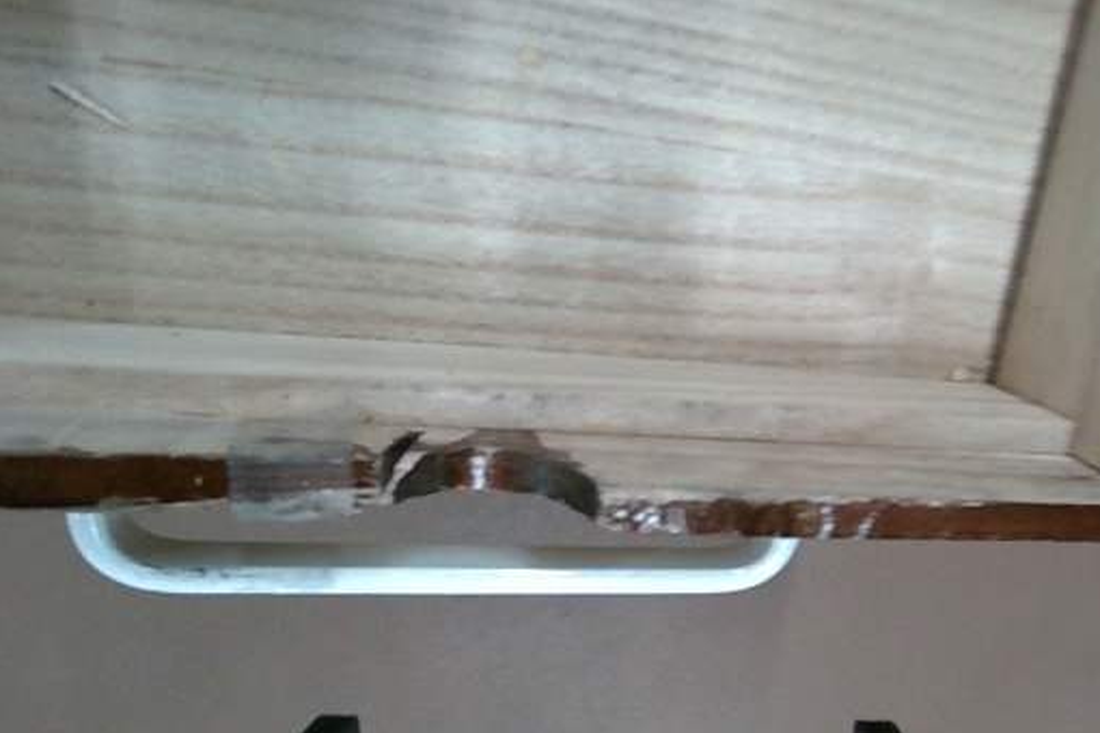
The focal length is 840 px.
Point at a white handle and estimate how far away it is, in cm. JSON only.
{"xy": [145, 561], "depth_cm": 18.4}
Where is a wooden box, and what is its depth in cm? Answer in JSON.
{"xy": [686, 229], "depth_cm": 21.4}
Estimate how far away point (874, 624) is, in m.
0.403
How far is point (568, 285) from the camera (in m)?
0.211
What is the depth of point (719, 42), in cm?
20.2
